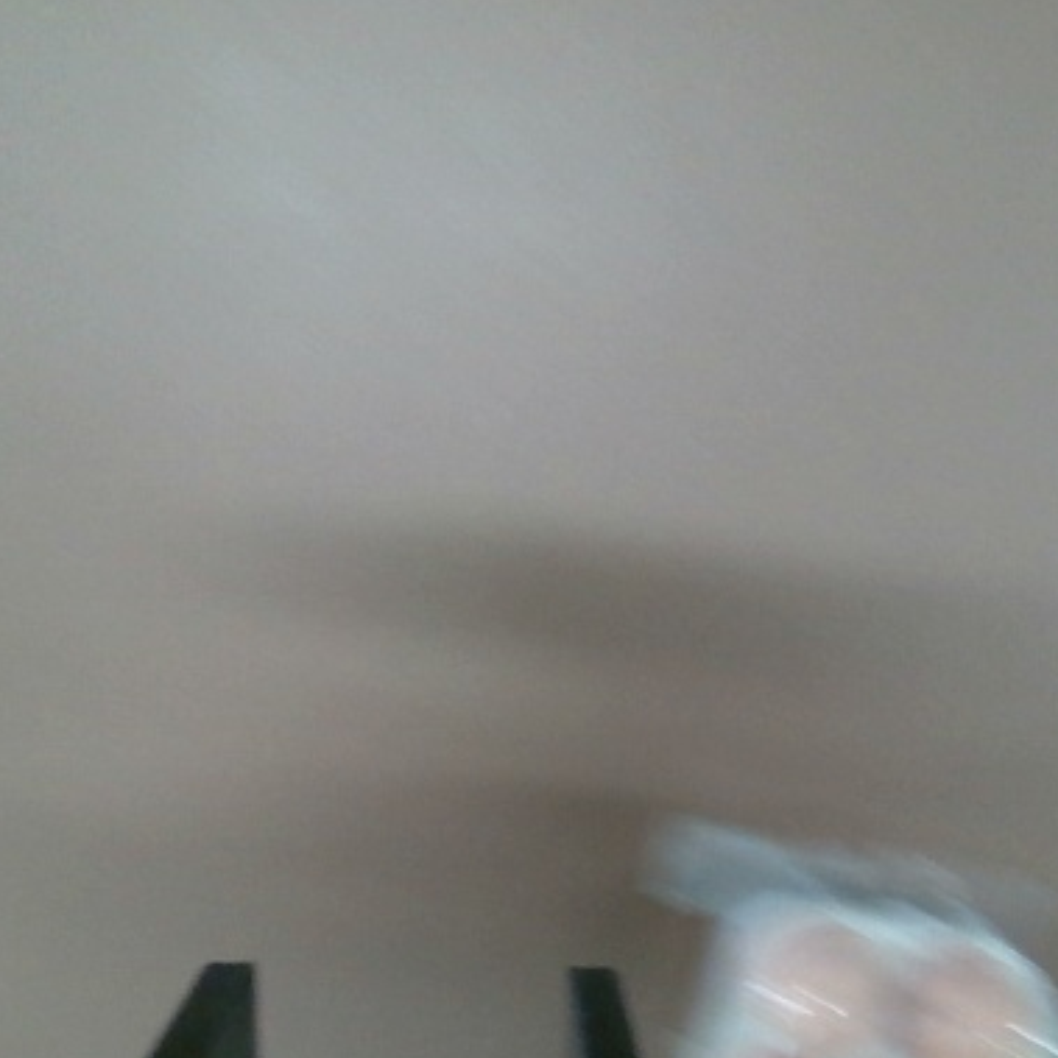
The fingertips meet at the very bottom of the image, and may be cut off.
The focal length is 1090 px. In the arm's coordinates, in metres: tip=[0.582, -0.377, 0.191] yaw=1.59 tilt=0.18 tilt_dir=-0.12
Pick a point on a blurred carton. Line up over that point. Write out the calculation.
Blurred carton: at (877, 1000)
Going straight down, the gripper lands at: (460, 640)
Error right in the picture ≈ 0.134 m
Error up in the picture ≈ -0.111 m
Picture right, in the arm's axes = (cos(yaw), sin(yaw)) = (cos(1.59), sin(1.59)) = (-0.019, 1.000)
Picture up, in the arm's axes = (-sin(yaw), cos(yaw)) = (-1.000, -0.019)
Move = error right × picture right + error up × picture up = 0.134 × (-0.019, 1.000) + (-0.111) × (-1.000, -0.019) = (0.108, 0.136) m
New position = tip + move = (0.582, -0.377) + (0.108, 0.136) = (0.690, -0.241) m
Length of the move = √(0.108² + 0.136²) = 0.174 m
Lined up to begin with (within 0.02 m)? 0.174 ≥ 0.02, so no
